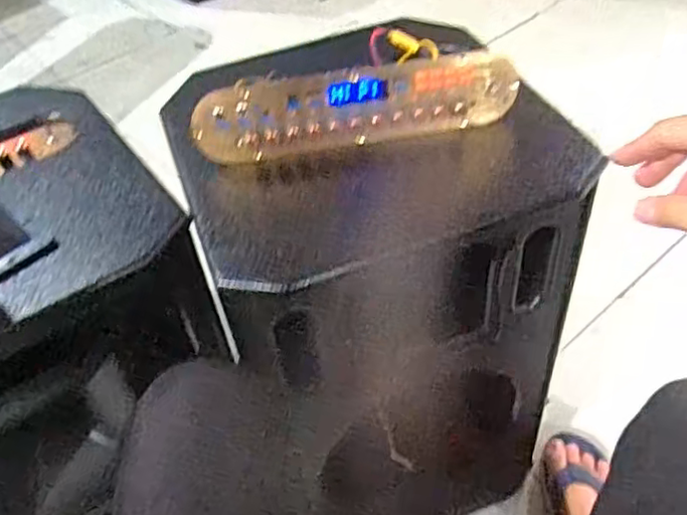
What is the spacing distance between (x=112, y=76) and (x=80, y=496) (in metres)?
1.536

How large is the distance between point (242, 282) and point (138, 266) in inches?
3.65

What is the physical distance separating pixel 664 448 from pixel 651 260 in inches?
33.57

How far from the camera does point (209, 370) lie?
52.4 centimetres

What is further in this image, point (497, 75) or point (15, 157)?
point (15, 157)

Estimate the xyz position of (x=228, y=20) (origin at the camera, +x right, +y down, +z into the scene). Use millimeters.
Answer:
(-370, -764, 2137)

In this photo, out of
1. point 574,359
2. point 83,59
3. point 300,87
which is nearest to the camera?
point 300,87

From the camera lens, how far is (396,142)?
2.004ft

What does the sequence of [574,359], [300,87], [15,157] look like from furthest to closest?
[574,359], [15,157], [300,87]

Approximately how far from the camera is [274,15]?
2.147m

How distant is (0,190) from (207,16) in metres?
1.726

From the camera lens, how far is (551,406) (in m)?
1.064

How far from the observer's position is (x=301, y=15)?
2132 mm

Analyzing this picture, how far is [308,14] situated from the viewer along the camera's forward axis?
83.44 inches

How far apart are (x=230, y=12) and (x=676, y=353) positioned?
173.3 centimetres

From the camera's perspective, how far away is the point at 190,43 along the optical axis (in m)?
1.971

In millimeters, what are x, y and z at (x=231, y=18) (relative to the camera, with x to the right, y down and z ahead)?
(-362, -776, 2152)

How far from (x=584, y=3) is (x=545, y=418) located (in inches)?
53.97

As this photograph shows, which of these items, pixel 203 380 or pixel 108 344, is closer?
pixel 203 380

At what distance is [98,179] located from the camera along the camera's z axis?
61.4 centimetres

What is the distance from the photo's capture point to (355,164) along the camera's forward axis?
612mm

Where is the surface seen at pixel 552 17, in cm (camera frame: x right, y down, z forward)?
(61.7, -70.7, 194.9)

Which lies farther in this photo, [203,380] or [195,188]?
[195,188]
